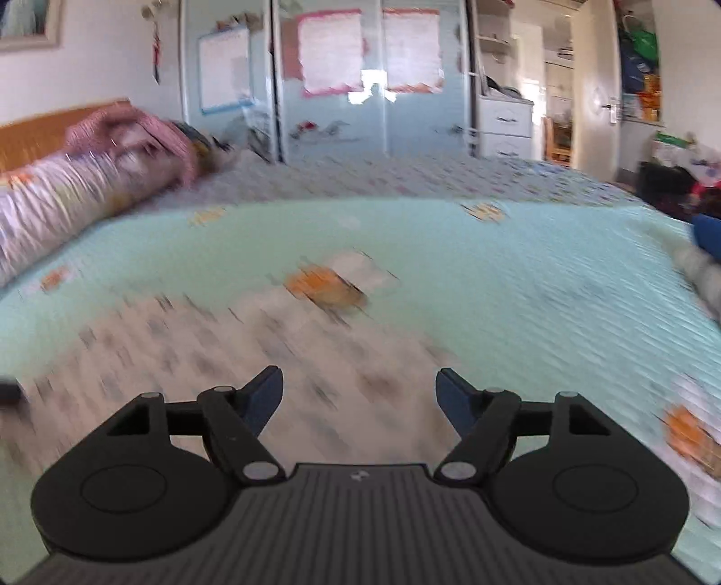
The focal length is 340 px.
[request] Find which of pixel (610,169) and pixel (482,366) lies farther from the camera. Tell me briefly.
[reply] Probably pixel (610,169).
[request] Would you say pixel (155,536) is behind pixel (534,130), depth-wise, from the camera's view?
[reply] no
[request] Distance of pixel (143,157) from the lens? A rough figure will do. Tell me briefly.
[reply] Roughly 0.9 m from the viewpoint.
